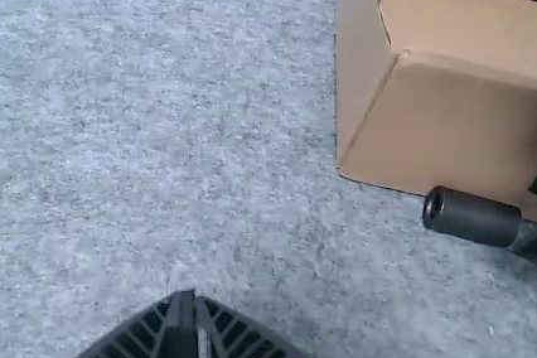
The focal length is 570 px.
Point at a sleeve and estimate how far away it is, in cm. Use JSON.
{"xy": [472, 216], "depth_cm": 22.8}
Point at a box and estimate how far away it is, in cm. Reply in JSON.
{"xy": [484, 96], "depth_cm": 20.1}
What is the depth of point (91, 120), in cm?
23.7
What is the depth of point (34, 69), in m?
0.247
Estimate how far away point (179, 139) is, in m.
0.241
